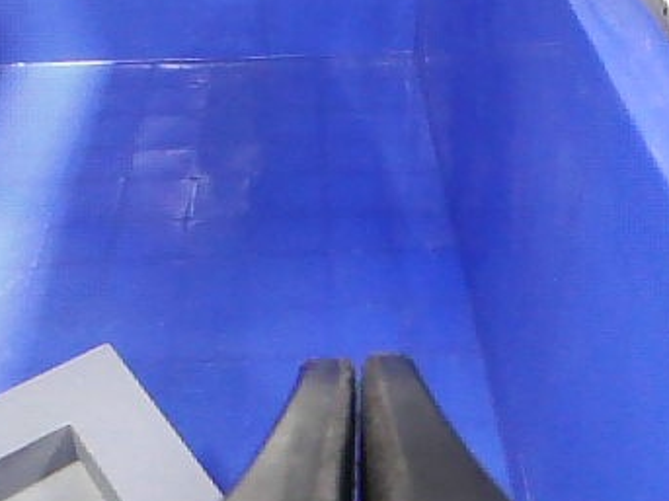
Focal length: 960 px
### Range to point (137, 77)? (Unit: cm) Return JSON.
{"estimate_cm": 54.4}

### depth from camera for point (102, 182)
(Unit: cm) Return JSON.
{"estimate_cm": 46.7}

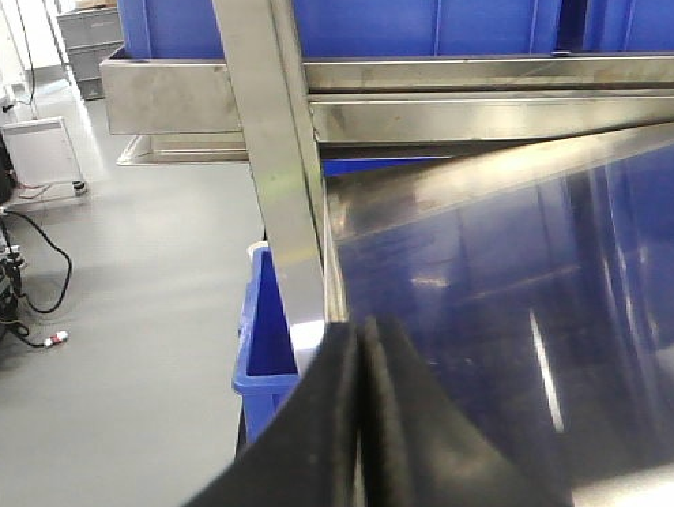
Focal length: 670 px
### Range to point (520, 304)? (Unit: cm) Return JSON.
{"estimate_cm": 41.4}

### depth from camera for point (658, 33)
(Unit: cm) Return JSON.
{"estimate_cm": 64.3}

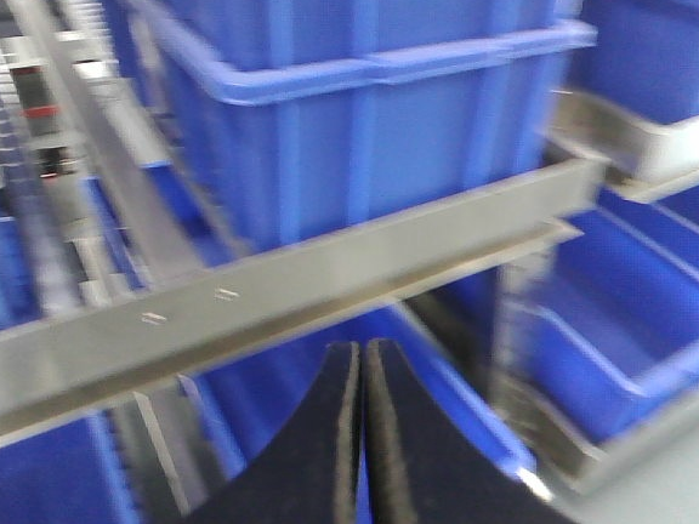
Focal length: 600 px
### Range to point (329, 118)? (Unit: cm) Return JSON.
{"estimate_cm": 46.8}

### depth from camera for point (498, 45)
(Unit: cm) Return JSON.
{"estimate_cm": 50.6}

